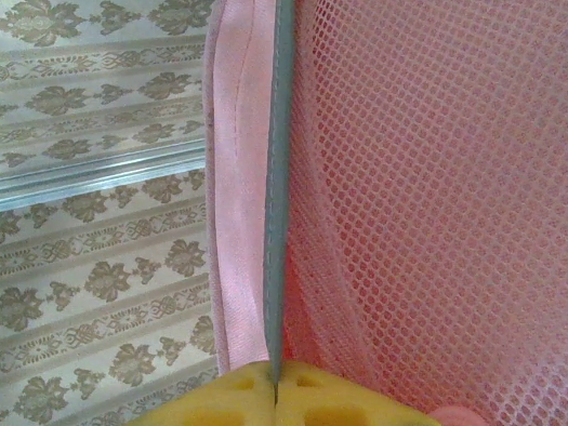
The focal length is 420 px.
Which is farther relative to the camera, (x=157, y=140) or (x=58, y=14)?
(x=157, y=140)

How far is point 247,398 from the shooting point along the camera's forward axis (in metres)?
0.072

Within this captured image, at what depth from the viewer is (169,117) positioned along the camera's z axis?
654mm

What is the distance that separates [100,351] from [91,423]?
0.343 feet

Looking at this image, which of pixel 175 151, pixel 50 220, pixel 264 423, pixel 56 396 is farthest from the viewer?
pixel 175 151

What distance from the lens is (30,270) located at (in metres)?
0.647

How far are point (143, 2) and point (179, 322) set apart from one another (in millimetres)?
501

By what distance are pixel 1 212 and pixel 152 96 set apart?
0.322 m

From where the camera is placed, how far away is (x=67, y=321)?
2.128ft

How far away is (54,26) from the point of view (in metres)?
0.388

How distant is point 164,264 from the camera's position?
73.0 cm

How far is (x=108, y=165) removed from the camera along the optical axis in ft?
2.322

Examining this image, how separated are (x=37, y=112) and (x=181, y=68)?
0.612ft

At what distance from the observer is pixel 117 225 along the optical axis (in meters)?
0.716

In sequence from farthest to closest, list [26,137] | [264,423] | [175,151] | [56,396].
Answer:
[175,151] > [56,396] > [26,137] > [264,423]

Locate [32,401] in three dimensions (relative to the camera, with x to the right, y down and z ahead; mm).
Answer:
(-372, 280, 603)

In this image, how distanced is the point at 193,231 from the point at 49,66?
1.268ft

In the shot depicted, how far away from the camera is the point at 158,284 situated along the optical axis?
0.717m

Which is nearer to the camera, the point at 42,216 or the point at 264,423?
the point at 264,423

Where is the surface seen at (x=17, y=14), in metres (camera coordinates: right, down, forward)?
(-0.232, -0.173, 0.359)

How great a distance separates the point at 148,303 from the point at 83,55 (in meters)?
0.413

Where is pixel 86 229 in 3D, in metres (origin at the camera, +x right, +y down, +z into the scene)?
(-0.332, 0.028, 0.694)

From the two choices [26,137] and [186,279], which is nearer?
[26,137]
